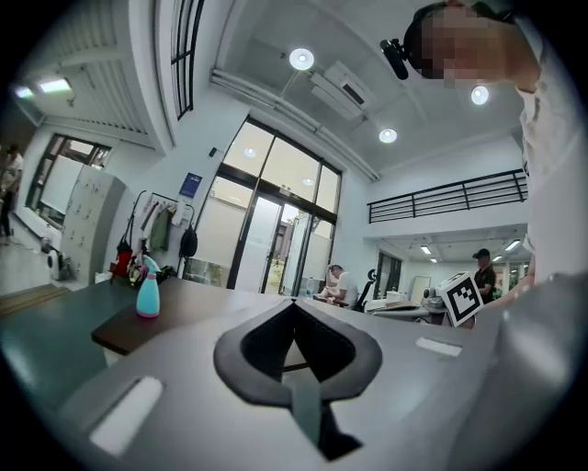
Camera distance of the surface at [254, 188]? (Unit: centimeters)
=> 292.3
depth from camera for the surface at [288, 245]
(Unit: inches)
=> 147.1
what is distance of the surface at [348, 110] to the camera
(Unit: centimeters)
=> 284.8
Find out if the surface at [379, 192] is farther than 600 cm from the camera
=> no
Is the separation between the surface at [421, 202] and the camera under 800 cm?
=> yes
